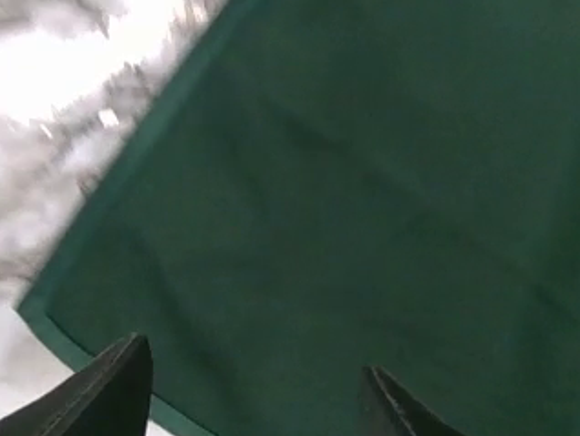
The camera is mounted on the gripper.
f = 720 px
Question: I want to know how far pixel (x=411, y=269) is from the camera.
Answer: 22.9 cm.

Question: Taking depth into account, what's the distance between pixel (x=411, y=269) and pixel (x=413, y=232)?
Answer: 1.2 cm.

Question: Depth to pixel (x=303, y=84), please.
Answer: 21.1 cm.

Question: What is the Euclidean distance between pixel (x=531, y=88) and pixel (x=2, y=373)?
Answer: 19.0 cm.

